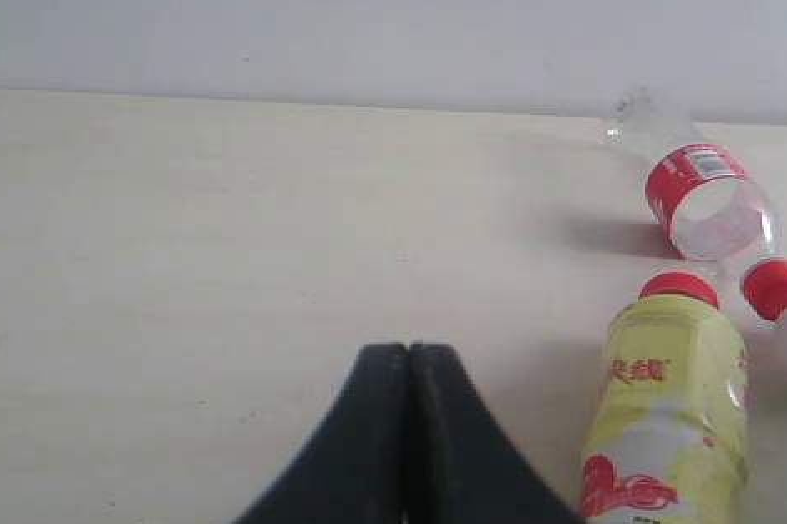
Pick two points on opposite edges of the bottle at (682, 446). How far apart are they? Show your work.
Physical size ≈ 6.2 cm
Opposite edges: (585, 448), (745, 446)
Size in the image = √((745 - 585)² + (448 - 446)²) = 160 px
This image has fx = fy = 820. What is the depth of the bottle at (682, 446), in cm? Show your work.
Depth = focal length · physical size / size in the image = 820 · 6.2 / 160 = 31.8 cm
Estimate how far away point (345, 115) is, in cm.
67.2
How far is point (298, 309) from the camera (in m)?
0.45
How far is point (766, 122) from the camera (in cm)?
76.2
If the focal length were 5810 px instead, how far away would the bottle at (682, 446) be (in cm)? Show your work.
Depth = focal length · physical size / size in the image = 5810 · 6.2 / 160 = 225.1 cm
